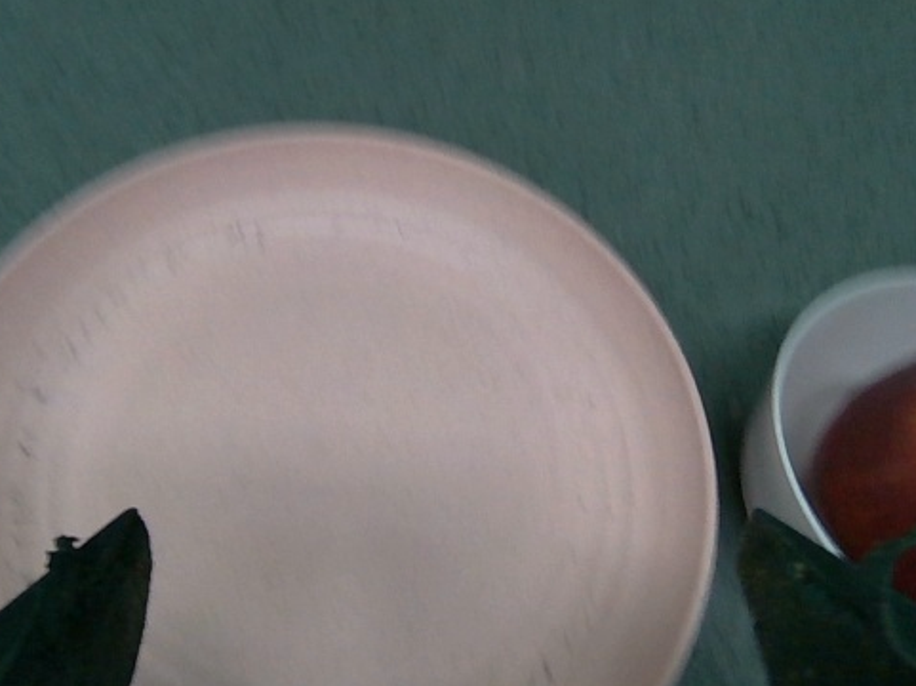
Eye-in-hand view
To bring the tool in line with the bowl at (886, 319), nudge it right.
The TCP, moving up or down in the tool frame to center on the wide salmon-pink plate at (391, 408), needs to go 6.0 centimeters down.
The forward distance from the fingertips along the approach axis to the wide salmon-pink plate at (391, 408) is 13.3 centimeters.
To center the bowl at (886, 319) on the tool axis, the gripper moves 15.4 centimeters right and 3.1 centimeters down.
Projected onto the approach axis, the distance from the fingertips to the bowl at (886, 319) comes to 13.9 centimeters.
